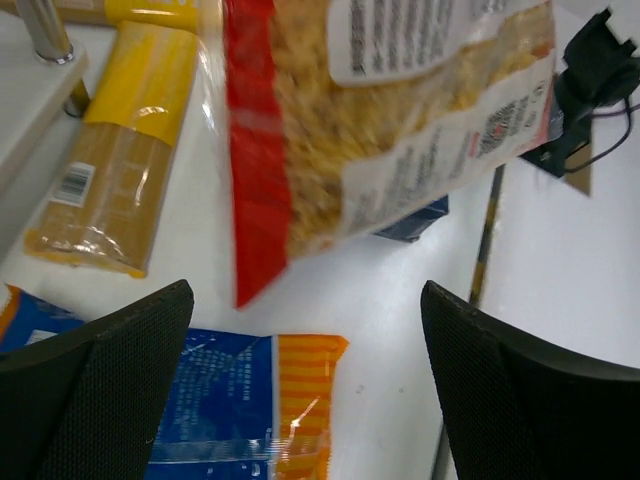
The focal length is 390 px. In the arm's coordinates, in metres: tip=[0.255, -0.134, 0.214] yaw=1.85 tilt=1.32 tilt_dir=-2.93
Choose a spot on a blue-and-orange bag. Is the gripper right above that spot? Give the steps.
Blue-and-orange bag: at (230, 410)
Spot straight below the gripper: (256, 356)
Gap right in the image: about -0.017 m
Gap up in the image: about -0.040 m
Image right, in the arm's axes = (cos(yaw), sin(yaw)) = (cos(1.85), sin(1.85)) = (-0.276, 0.961)
Image up, in the arm's axes = (-sin(yaw), cos(yaw)) = (-0.961, -0.276)
Move = gap right * image right + gap up * image up = -0.017 * (-0.276, 0.961) + (-0.040) * (-0.961, -0.276) = (0.043, -0.005) m
New position = tip + move = (0.255, -0.134) + (0.043, -0.005) = (0.298, -0.139) m
Distance to move = sqrt(0.043^2 + (-0.005)^2) = 0.043 m
Lined up (within 0.02 m)? 0.043 >= 0.02, so no
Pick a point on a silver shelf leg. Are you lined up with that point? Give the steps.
Silver shelf leg: at (45, 30)
Spot straight below the gripper: (256, 356)
Gap right in the image: about -0.181 m
Gap up in the image: about 0.217 m
Image right, in the arm's axes = (cos(yaw), sin(yaw)) = (cos(1.85), sin(1.85)) = (-0.276, 0.961)
Image up, in the arm's axes = (-sin(yaw), cos(yaw)) = (-0.961, -0.276)
Move = gap right * image right + gap up * image up = -0.181 * (-0.276, 0.961) + 0.217 * (-0.961, -0.276) = (-0.159, -0.234) m
New position = tip + move = (0.255, -0.134) + (-0.159, -0.234) = (0.096, -0.368) m
Distance to move = sqrt((-0.159)^2 + (-0.234)^2) = 0.283 m
Lined up (within 0.02 m)? 0.283 >= 0.02, so no
